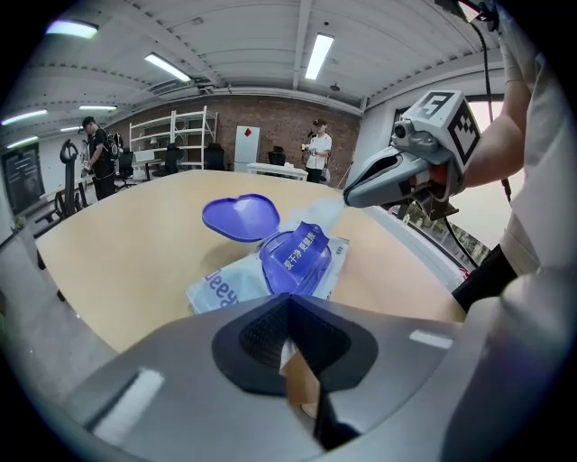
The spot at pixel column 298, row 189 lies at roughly 0.67 m from the camera.
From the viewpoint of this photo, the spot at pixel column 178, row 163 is 2.94 m away.
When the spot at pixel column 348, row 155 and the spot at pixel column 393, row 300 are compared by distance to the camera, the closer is the spot at pixel column 393, row 300.
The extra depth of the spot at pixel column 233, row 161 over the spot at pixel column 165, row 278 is 3.48 m.
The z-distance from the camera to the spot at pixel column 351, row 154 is 3.51 m.
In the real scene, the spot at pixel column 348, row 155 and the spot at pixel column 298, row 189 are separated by 3.87 m, point to point.
